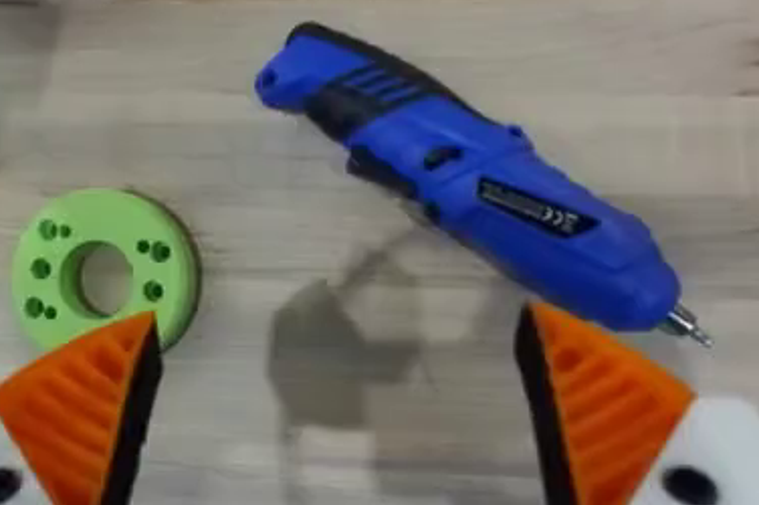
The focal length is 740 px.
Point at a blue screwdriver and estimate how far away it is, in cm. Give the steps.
Position in the image: (473, 168)
Opposite edges: (281, 47), (697, 326)
Apparent span = √((697 - 281)² + (326 - 47)²) = 501 px
True span ≈ 22.4 cm
Depth = focal length × true span / apparent span = 740 × 22.4 / 501 = 33.1 cm
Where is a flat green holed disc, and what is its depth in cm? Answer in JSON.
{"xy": [105, 271], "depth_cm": 37.4}
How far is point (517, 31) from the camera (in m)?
0.349
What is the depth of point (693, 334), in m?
0.333
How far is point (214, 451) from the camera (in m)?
0.372
